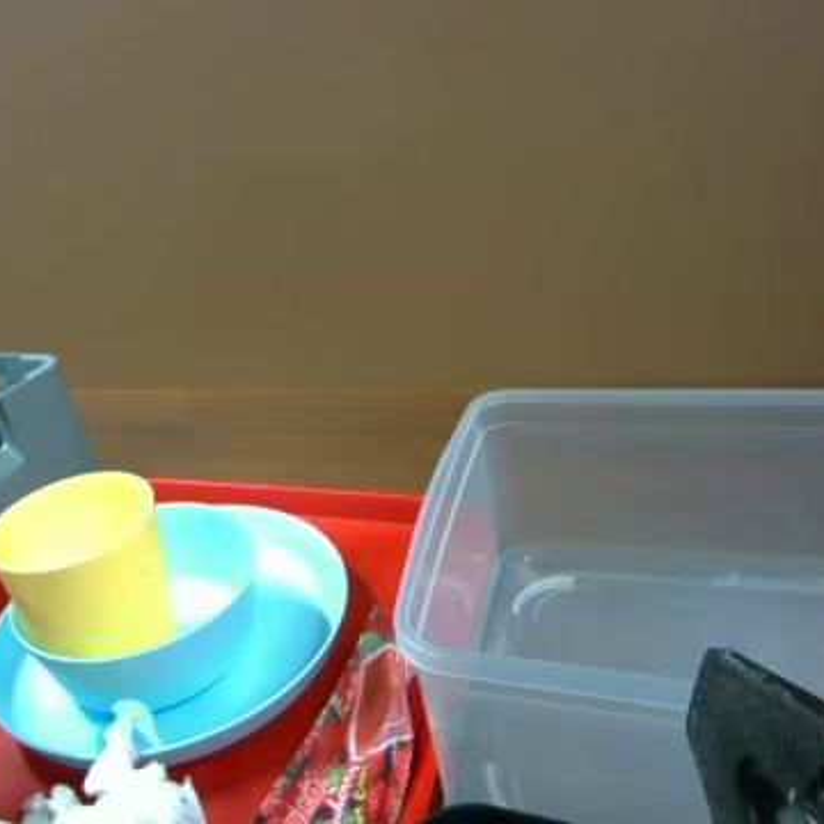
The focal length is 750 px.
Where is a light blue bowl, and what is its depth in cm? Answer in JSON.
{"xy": [165, 674], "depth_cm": 31.2}
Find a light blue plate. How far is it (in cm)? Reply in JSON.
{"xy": [33, 708], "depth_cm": 33.7}
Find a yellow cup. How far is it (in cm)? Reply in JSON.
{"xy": [78, 596], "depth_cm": 30.3}
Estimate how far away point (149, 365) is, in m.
0.723
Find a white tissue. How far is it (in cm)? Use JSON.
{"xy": [145, 790], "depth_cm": 26.8}
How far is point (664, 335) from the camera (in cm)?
57.0
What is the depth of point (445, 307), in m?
0.611
